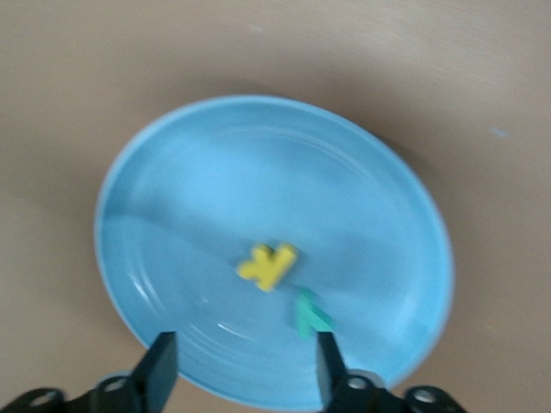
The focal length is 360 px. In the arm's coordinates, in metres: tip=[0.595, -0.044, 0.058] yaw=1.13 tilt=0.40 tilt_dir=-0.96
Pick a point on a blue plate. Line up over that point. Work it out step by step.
Blue plate: at (230, 174)
Going straight down, the gripper lands at: (268, 284)
Error right in the image ~ -0.020 m
Error up in the image ~ 0.064 m
Image right, in the arm's axes = (cos(yaw), sin(yaw)) = (cos(1.13), sin(1.13)) = (0.427, 0.904)
Image up, in the arm's axes = (-sin(yaw), cos(yaw)) = (-0.904, 0.427)
Move = error right * image right + error up * image up = -0.020 * (0.427, 0.904) + 0.064 * (-0.904, 0.427) = (-0.066, 0.009) m
Target = tip + move = (0.595, -0.044) + (-0.066, 0.009) = (0.529, -0.035) m
Distance to move = sqrt((-0.066)**2 + 0.009**2) = 0.067 m
Lined up already (within 0.02 m)? 0.067 >= 0.02, so no
